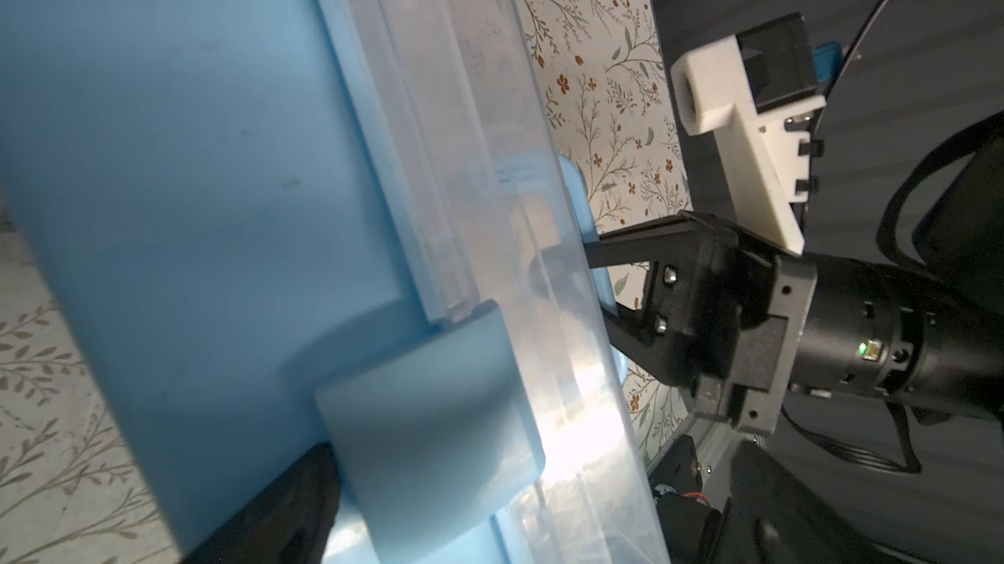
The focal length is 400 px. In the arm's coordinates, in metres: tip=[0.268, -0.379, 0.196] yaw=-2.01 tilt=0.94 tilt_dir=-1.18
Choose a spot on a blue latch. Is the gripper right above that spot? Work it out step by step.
Blue latch: at (431, 435)
Going straight down, the gripper lands at: (497, 456)
Error right in the image ≈ -0.017 m
Error up in the image ≈ 0.006 m
Image right, in the arm's axes = (cos(yaw), sin(yaw)) = (cos(-2.01), sin(-2.01)) = (-0.425, -0.905)
Image up, in the arm's axes = (-sin(yaw), cos(yaw)) = (0.905, -0.425)
Move = error right * image right + error up * image up = -0.017 * (-0.425, -0.905) + 0.006 * (0.905, -0.425) = (0.013, 0.013) m
Goal = tip + move = (0.268, -0.379) + (0.013, 0.013) = (0.281, -0.366) m
Length of the move = sqrt(0.013^2 + 0.013^2) = 0.018 m
Lined up (within 0.02 m)? 0.018 < 0.02, so yes
